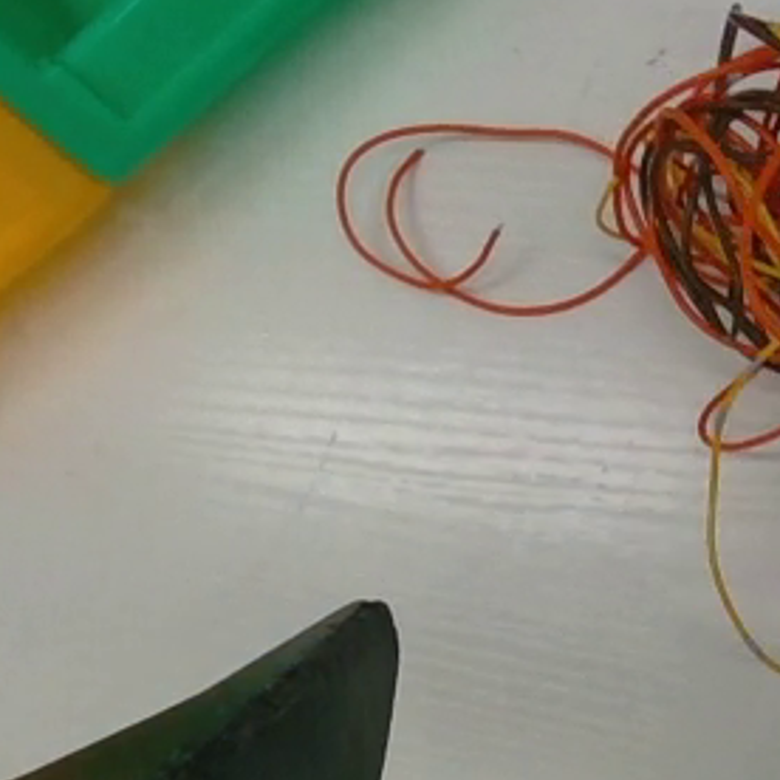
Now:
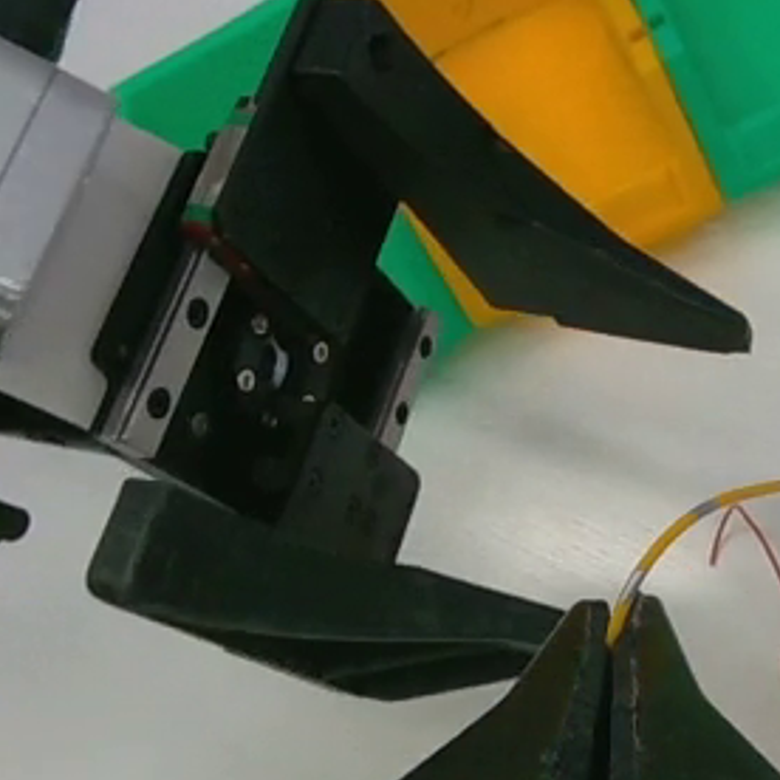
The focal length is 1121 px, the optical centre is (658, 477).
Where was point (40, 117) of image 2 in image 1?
moved
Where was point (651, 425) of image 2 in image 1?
[121, 573]
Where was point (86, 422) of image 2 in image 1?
out of view
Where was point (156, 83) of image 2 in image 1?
out of view
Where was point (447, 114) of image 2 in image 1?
out of view
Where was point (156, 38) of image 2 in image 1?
out of view
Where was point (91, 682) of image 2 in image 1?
out of view
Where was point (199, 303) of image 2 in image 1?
out of view
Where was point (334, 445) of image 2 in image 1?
out of view
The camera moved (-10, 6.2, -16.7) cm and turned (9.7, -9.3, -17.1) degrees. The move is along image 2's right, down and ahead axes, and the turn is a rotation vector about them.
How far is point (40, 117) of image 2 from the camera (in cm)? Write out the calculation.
Match in image 1: it moved, so can't triangulate
Depth: about 17.3 cm
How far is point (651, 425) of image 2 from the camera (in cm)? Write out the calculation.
Match in image 1: (121, 573)
Lens distortion: small
With the camera's turn undone = (121, 573) rotated by (-9.7, 9.3, 17.1) degrees = (290, 623)
Shift in x = 290 - 651 = -361 px
Pixels from centre = 290 - 658 = -368 px
Depth = (focal length * move right - pixels from centre * move ahead) / shift = (1121 * (-10) - (-368) * (-16.7)) / (-361) = (-11210 - 6145.6) / (-361) = -17355.6 / (-361) = 48.1 cm
